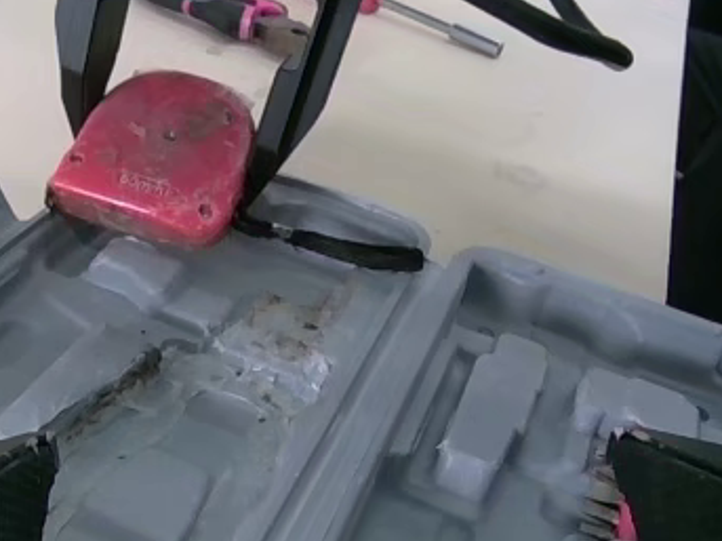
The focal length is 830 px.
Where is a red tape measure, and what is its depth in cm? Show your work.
Pixel: (154, 158)
Edges: (84, 129), (243, 182)
Span in pixels = sqrt((243 - 84)^2 + (182 - 129)^2) = 168 px
Actual span: about 5.5 cm
Depth = focal length * actual span / span in pixels = 830 * 5.5 / 168 = 27.2 cm
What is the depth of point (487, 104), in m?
0.439
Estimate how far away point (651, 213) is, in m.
0.367
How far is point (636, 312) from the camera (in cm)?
27.4
